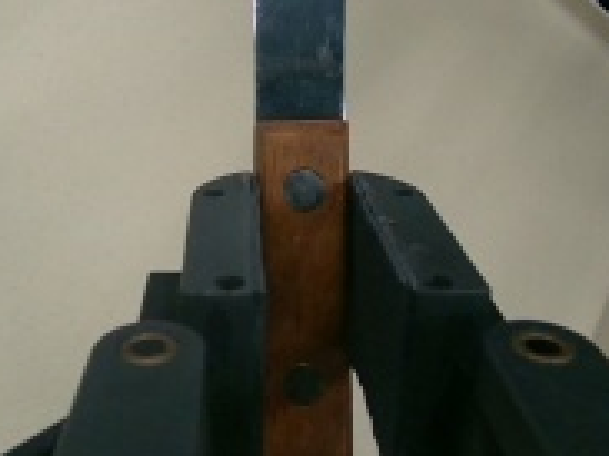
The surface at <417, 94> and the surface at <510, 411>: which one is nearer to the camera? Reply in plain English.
That's the surface at <510, 411>.
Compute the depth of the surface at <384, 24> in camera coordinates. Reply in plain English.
Close to 30.9 centimeters.
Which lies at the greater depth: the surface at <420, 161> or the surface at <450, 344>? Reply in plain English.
The surface at <420, 161>, by depth.
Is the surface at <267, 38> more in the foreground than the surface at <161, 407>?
no
